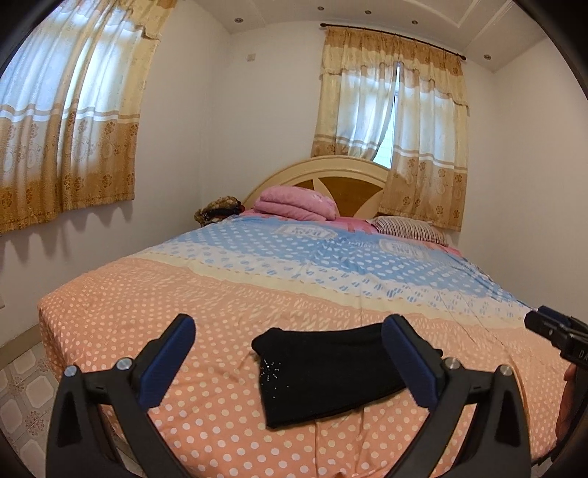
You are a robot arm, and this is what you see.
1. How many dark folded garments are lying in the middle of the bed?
One
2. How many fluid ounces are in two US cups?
Two US cups hold 16 US fluid ounces.
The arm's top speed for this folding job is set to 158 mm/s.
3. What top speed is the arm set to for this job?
158 mm/s
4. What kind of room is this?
A bedroom
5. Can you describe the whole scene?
A large bed with a dotted cover in orange-pink, cream and blue fills most of the view, with a dark folded piece of clothing lying on it. Pink bedding and a striped pillow sit near a curved headboard, and patterned curtains hang over the windows. Black gripper parts with blue pads show at the bottom, and part of another gripper is at the right edge.
6. closer one? the curved headboard near (331, 172) / the pink folded blanket near (298, 201)
Of the two, the curved headboard near (331, 172) and the pink folded blanket near (298, 201), the one nearest the camera is the pink folded blanket.
